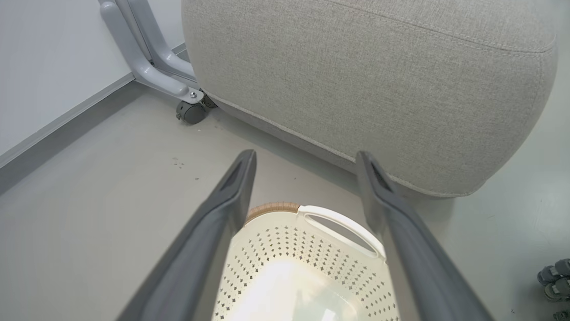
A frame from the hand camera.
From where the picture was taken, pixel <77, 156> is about 55.5 cm away.
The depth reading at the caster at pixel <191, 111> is 58.4 cm.
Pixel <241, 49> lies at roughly 36.7 cm from the camera.
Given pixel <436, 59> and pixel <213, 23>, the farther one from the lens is pixel <213, 23>.
